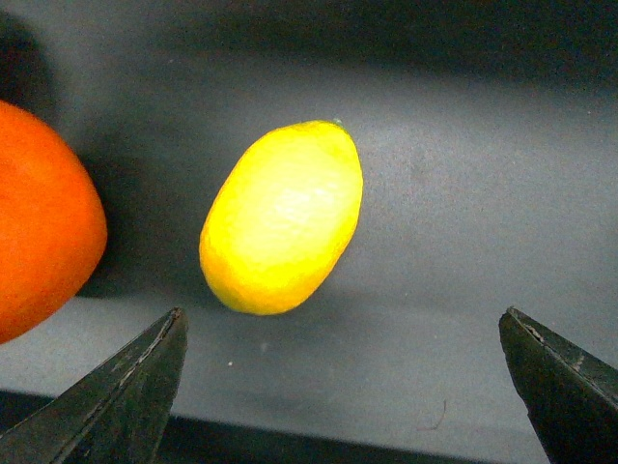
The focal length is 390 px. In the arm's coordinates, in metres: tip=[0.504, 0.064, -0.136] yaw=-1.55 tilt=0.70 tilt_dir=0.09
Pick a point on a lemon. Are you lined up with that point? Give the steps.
Lemon: at (282, 217)
Spot straight below the gripper: (333, 315)
Gap right in the picture ≈ -0.018 m
Gap up in the picture ≈ 0.033 m
Picture right, in the arm's axes = (cos(yaw), sin(yaw)) = (cos(-1.55), sin(-1.55)) = (0.021, -1.000)
Picture up, in the arm's axes = (-sin(yaw), cos(yaw)) = (1.000, 0.021)
Move = gap right · picture right + gap up · picture up = -0.018 · (0.021, -1.000) + 0.033 · (1.000, 0.021) = (0.033, 0.019) m
Target = tip + move = (0.504, 0.064) + (0.033, 0.019) = (0.537, 0.083) m
Distance to move = √(0.033² + 0.019²) = 0.038 m
Lined up (within 0.02 m)? 0.038 ≥ 0.02, so no
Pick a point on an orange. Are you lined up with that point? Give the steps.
Orange: at (43, 227)
Spot straight below the gripper: (333, 315)
Gap right in the picture ≈ -0.102 m
Gap up in the picture ≈ 0.029 m
Picture right, in the arm's axes = (cos(yaw), sin(yaw)) = (cos(-1.55), sin(-1.55)) = (0.021, -1.000)
Picture up, in the arm's axes = (-sin(yaw), cos(yaw)) = (1.000, 0.021)
Move = gap right · picture right + gap up · picture up = -0.102 · (0.021, -1.000) + 0.029 · (1.000, 0.021) = (0.027, 0.103) m
Target = tip + move = (0.504, 0.064) + (0.027, 0.103) = (0.531, 0.167) m
Distance to move = √(0.027² + 0.103²) = 0.106 m
Lined up (within 0.02 m)? 0.106 ≥ 0.02, so no
